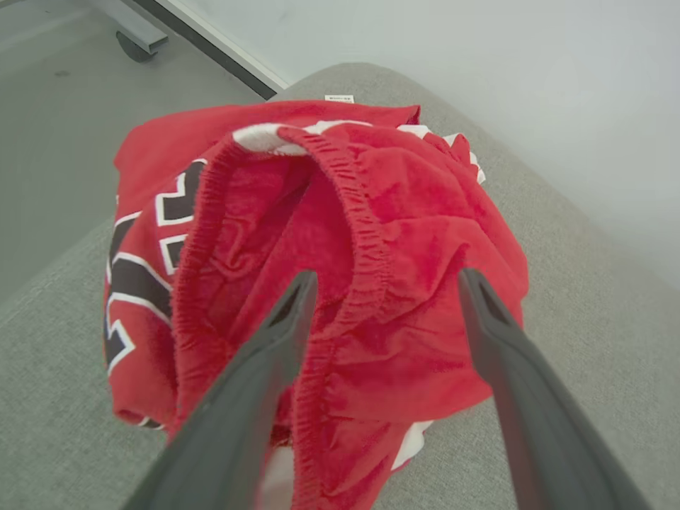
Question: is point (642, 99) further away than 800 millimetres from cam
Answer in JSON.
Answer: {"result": false}

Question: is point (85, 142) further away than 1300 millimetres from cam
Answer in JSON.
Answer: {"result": false}

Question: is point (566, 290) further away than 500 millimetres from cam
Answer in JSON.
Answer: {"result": false}

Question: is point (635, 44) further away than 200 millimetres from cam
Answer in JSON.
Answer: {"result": true}

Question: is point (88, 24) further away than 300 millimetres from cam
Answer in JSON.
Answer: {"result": true}

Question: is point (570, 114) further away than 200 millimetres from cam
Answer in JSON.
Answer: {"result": true}

